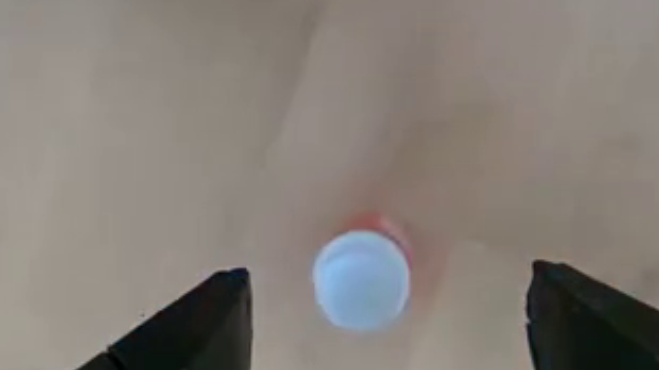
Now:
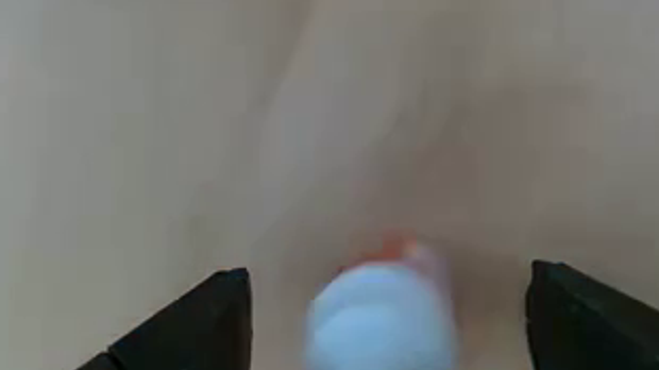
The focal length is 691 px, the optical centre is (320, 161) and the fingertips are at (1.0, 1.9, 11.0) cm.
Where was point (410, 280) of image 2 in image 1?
[383, 243]
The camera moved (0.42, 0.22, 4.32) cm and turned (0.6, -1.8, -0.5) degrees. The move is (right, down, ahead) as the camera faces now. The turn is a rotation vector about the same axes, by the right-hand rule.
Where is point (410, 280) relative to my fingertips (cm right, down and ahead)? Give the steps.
In image 1: (383, 243)
Lens distortion: small
Corrected for the turn = (383, 243) rotated by (-0.6, 1.8, 0.5) degrees = (404, 251)
Disparity in y = 251 - 280 = -29 px
Pixels from centre = 251 - 161 = 90 px
Depth = (focal length * move down - pixels from centre * move ahead) / disparity = (691 * 0.22 - 90 * 4.32) / (-29) = (152.02 - 388.8) / (-29) = -236.78 / (-29) = 8.2 cm
Right of the camera = (x - centre x) * depth / focal length = (410 - 320) * 8.2 / 691 = 1.1 cm
Down from the camera = (y - centre y) * depth / focal length = (280 - 161) * 8.2 / 691 = 1.4 cm
From the fingertips = (right, down, depth) - fingertips = (1.1, 1.4, 8.2) - (1.0, 1.9, 11.0) = (0.1, -0.5, -2.8) cm
Between the fingers? maybe
